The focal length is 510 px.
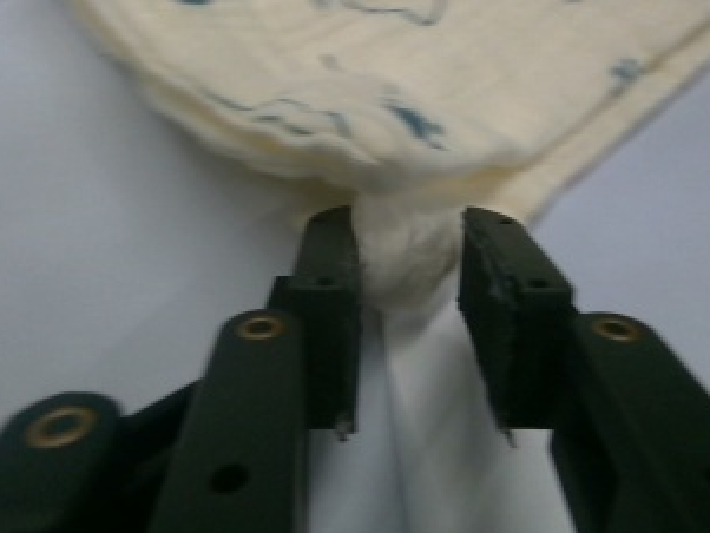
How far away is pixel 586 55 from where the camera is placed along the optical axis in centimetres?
16.7

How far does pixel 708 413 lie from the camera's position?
0.06 m

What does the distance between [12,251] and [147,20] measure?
0.206 feet

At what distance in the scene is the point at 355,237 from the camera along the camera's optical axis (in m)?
0.10

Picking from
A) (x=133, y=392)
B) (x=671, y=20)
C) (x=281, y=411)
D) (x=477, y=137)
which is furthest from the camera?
(x=671, y=20)

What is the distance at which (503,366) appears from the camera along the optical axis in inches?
3.13

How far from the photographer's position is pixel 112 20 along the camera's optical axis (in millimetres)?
129

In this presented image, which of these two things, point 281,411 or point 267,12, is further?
point 267,12

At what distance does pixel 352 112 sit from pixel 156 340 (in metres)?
0.06

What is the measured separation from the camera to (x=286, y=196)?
0.385ft

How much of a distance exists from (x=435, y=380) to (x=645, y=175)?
9.8cm

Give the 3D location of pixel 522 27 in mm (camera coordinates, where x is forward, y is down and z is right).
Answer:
(167, -80, 56)

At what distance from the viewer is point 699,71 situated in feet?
0.59

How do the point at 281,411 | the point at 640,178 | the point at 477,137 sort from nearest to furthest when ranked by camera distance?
the point at 281,411, the point at 477,137, the point at 640,178

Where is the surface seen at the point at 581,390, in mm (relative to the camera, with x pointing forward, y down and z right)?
(68, 17, 31)

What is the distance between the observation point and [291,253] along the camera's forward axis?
12.2 centimetres

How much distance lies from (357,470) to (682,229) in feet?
0.39

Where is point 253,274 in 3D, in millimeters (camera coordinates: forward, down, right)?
(118, 2, -23)

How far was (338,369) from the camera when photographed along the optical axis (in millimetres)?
79

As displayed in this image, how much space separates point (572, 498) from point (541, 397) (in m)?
0.01

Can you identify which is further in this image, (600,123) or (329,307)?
(600,123)

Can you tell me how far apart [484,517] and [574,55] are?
144 mm

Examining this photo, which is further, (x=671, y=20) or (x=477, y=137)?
(x=671, y=20)
